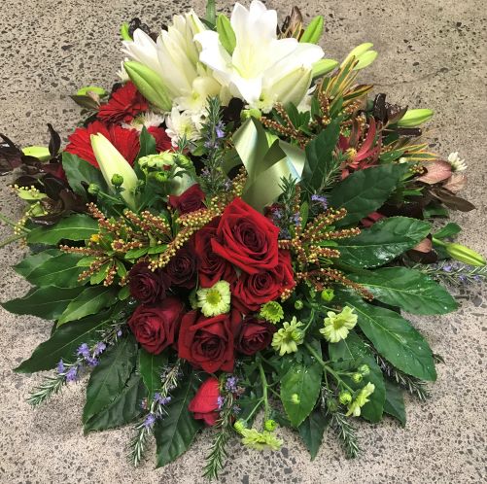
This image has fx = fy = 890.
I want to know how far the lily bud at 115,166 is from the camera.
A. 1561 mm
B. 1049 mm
B

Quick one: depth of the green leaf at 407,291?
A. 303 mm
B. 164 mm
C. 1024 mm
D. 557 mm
C

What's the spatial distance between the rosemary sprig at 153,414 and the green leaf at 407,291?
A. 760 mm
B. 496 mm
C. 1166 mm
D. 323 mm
D

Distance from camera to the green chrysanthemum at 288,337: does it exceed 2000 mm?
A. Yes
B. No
B

